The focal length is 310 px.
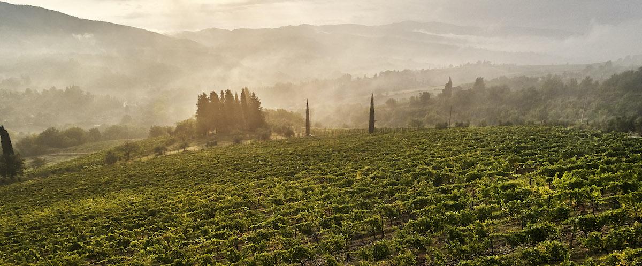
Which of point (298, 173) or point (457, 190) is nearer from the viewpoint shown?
point (457, 190)

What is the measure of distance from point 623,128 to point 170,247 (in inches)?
4063

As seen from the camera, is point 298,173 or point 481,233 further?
point 298,173

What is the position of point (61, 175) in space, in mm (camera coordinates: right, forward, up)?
(-65110, 77625, -10595)

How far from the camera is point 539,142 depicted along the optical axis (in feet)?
170

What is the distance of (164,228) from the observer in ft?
115

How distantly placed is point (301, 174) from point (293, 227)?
2085cm

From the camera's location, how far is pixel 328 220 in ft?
95.9

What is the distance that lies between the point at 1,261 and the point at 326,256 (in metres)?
32.8

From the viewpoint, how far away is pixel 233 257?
2520cm

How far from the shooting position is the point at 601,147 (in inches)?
1655

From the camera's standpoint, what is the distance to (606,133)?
60312 millimetres

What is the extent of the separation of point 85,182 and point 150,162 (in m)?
15.9

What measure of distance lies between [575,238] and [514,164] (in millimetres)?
20719

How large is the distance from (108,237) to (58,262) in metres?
5.32

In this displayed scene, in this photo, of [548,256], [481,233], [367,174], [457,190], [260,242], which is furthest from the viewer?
[367,174]

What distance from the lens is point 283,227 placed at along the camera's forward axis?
29656 millimetres

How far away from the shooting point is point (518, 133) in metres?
63.7

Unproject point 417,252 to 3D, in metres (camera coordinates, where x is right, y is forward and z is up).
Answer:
(7.13, 23.00, -8.86)

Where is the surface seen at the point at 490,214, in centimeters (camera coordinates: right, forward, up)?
(1390, 2534, -670)

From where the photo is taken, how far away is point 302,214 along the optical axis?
31812mm

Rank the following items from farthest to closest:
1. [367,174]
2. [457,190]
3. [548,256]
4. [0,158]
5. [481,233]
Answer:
1. [0,158]
2. [367,174]
3. [457,190]
4. [481,233]
5. [548,256]

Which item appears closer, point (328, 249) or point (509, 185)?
point (328, 249)
